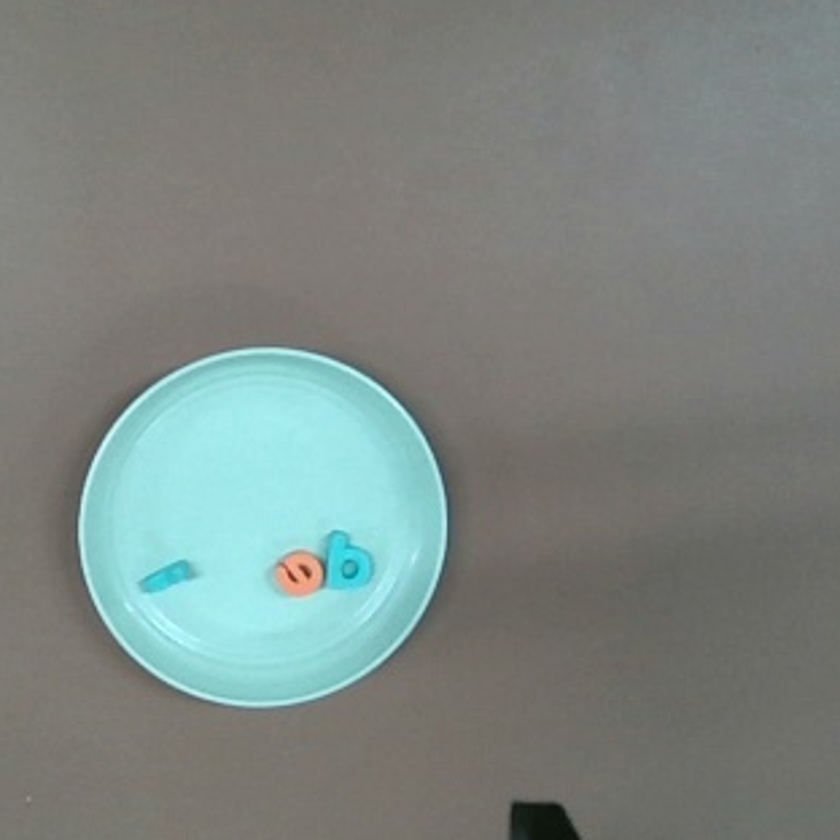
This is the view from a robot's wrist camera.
(1) Planning a pinch grasp on the green plate: how wide is it? A rough figure will do.
Solution: approximately 200 mm
